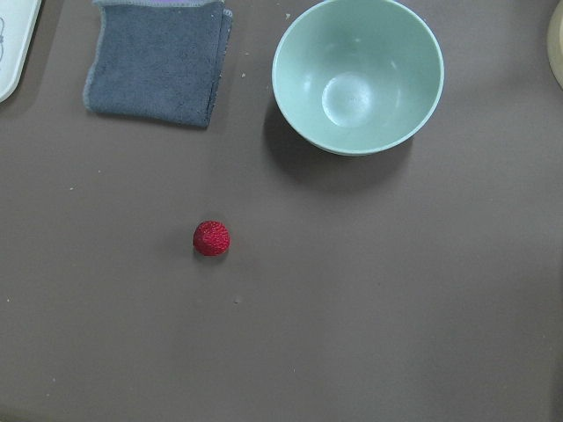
### How far away from the viewer does the surface at (408, 267) sit?
(1) 6 inches
(2) 14 inches
(2)

### dist the surface at (145, 276) to the surface at (408, 267)?
(1) 17 inches
(2) 5 inches
(3) 9 inches
(4) 31 inches
(3)

### Taking depth into account, what's the distance between the surface at (498, 375) and the surface at (195, 80)?
(1) 24 inches
(2) 15 inches
(3) 9 inches
(2)

### Can you tell how far the surface at (145, 276) is from the camera?
(1) 8 inches
(2) 15 inches
(3) 2 inches
(4) 4 inches
(2)

